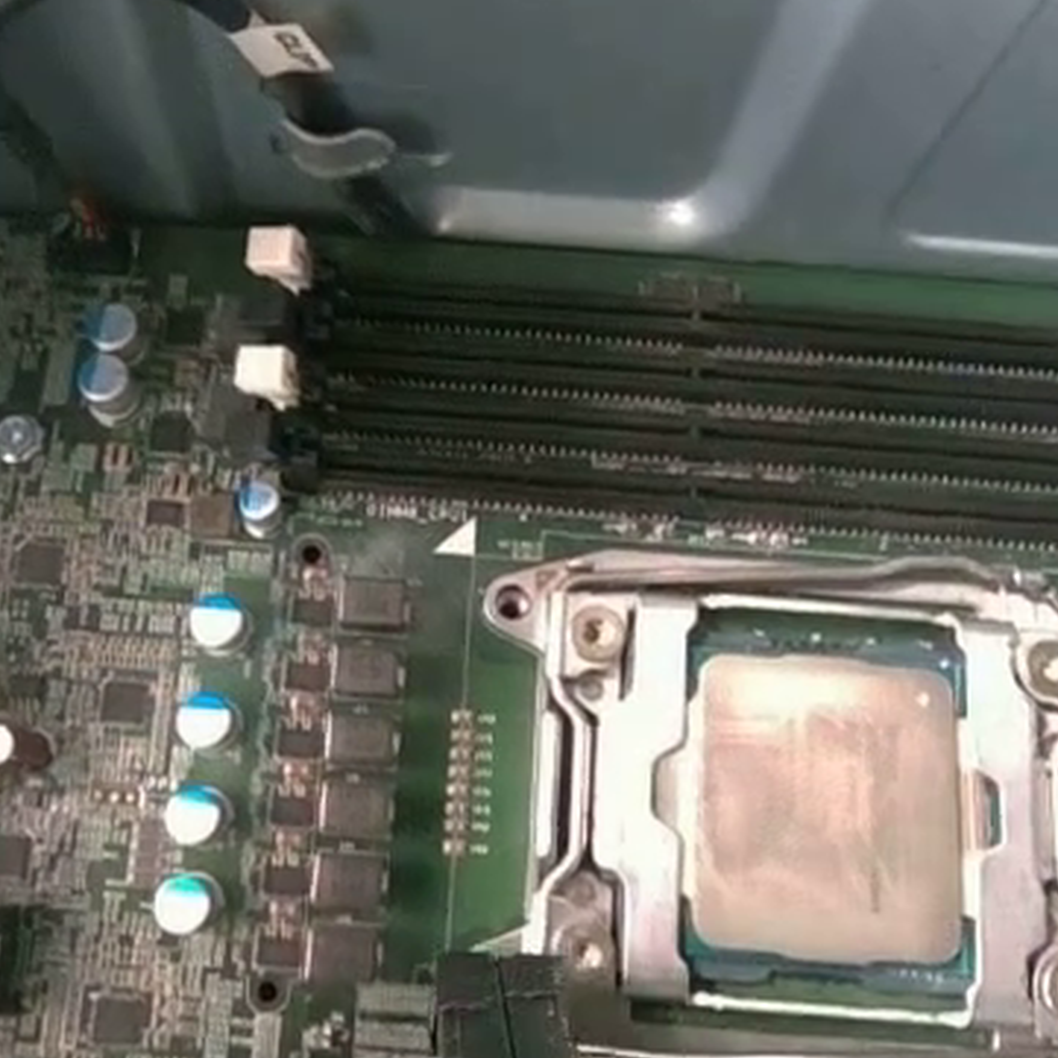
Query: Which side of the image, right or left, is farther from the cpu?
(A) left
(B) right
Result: A
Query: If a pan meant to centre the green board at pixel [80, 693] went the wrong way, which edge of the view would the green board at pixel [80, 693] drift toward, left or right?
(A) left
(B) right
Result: A
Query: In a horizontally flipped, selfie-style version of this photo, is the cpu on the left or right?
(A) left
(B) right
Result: A
